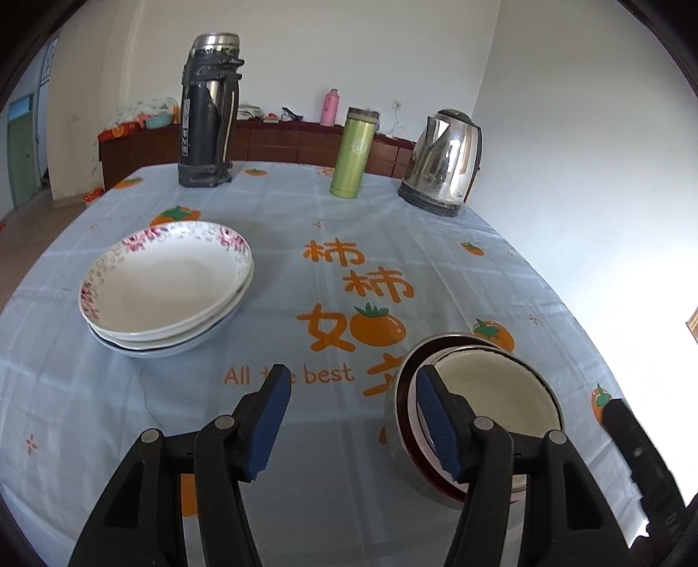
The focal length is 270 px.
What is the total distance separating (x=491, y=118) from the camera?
1.84m

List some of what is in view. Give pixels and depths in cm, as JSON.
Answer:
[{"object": "black thermos", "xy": [209, 109], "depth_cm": 35.2}, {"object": "green flask", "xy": [353, 152], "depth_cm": 45.5}, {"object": "dark wooden cabinet", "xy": [271, 144], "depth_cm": 180.6}, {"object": "steel kettle", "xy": [444, 161], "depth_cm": 51.1}]

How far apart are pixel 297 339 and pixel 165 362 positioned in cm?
12.0

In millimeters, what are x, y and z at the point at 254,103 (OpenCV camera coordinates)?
(-874, -1775, 1813)

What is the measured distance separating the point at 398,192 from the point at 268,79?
217.1 centimetres

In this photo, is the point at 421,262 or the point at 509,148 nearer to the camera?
the point at 421,262

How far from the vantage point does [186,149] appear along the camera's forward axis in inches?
15.39

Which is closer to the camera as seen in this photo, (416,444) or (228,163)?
(416,444)

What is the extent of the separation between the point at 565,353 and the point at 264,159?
2257 millimetres

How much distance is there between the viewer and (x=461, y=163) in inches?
20.14

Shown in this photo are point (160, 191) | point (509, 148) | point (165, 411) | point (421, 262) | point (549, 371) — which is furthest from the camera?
point (509, 148)

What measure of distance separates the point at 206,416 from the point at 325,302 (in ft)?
0.53

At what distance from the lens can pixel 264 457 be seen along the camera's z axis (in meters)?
0.07

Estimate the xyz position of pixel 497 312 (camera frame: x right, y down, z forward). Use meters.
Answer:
(0.200, 0.016, 0.329)

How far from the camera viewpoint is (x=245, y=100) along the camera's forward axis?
5.826ft

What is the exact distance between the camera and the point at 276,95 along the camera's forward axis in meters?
1.81

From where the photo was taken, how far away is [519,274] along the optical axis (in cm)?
43.9

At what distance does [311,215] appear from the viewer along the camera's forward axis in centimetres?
42.1
